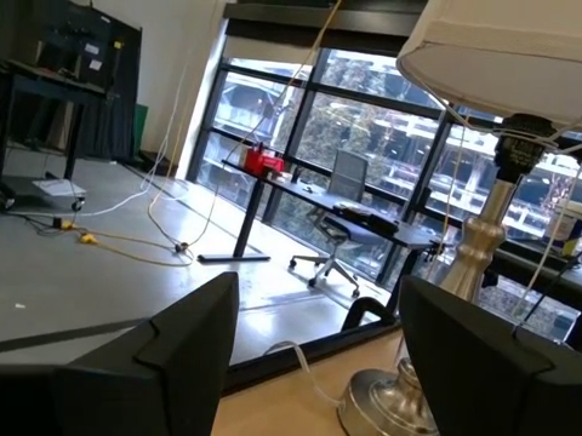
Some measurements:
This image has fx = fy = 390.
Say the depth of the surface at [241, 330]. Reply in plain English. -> Maybe 2.18m.
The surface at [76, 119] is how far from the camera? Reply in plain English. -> 2.99m from the camera.
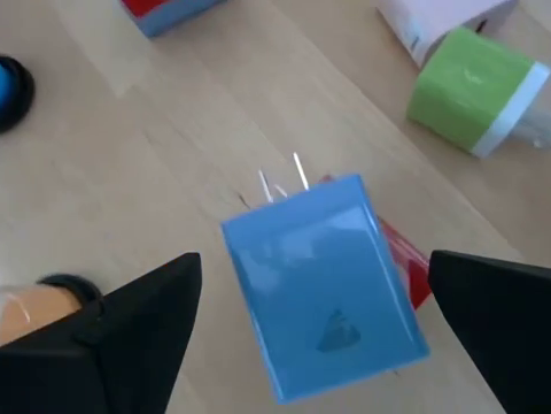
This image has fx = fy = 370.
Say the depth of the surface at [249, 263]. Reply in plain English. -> Maybe 0.11m.
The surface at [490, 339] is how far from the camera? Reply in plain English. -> 0.08m from the camera.
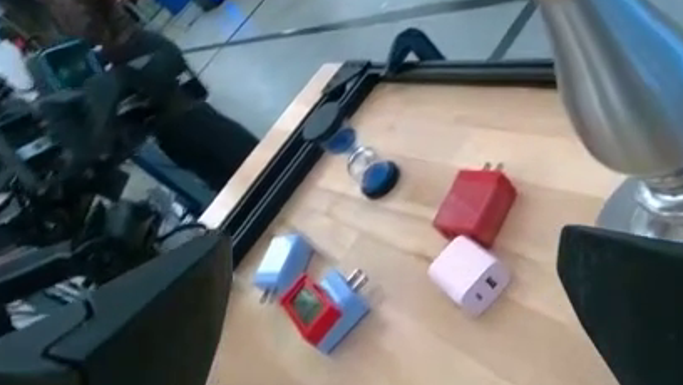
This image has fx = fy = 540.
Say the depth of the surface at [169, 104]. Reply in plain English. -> Maybe 0.50m.
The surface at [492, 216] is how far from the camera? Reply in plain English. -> 0.41m from the camera.
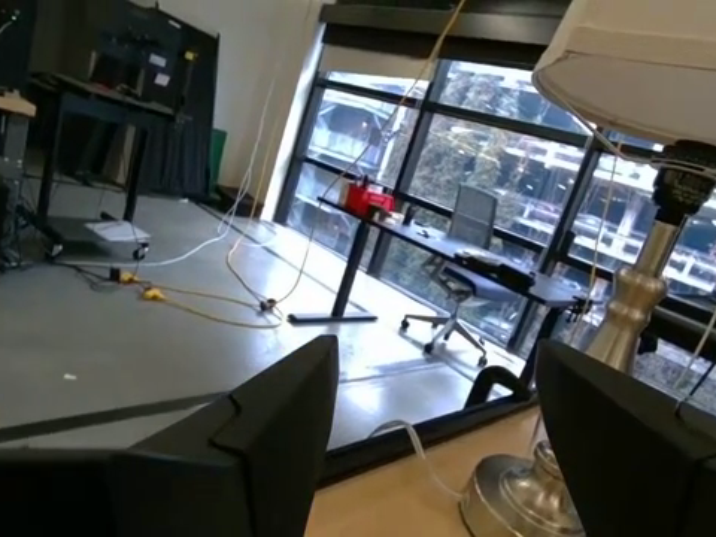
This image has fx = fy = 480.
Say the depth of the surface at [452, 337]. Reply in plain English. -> Maybe 3.56m.
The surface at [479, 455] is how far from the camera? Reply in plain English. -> 0.51m from the camera.
